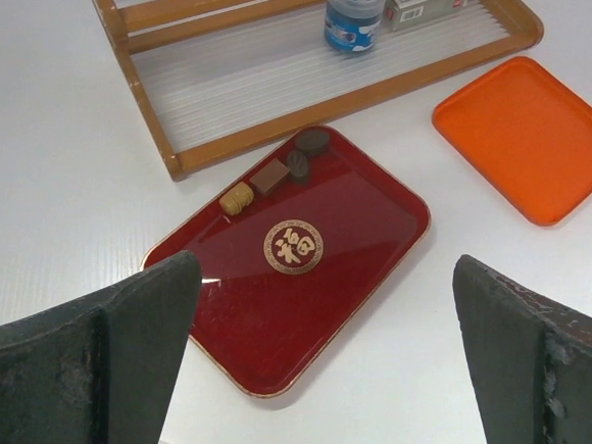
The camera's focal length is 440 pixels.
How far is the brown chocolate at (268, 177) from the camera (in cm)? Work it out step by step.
Actual span ~ 3.6 cm
Edge pixels: (257, 189), (283, 163)
Apparent span = sqrt((283 - 257)**2 + (189 - 163)**2) = 37 px
Depth = focal length * actual span / apparent span = 440 * 3.6 / 37 = 42.8 cm
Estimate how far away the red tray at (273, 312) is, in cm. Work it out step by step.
Actual span ~ 24.0 cm
Edge pixels: (197, 342), (375, 164)
Apparent span = sqrt((375 - 197)**2 + (342 - 164)**2) = 252 px
Depth = focal length * actual span / apparent span = 440 * 24.0 / 252 = 41.9 cm
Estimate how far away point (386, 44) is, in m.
0.555
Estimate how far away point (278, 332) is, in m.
0.382
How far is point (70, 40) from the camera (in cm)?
49.8
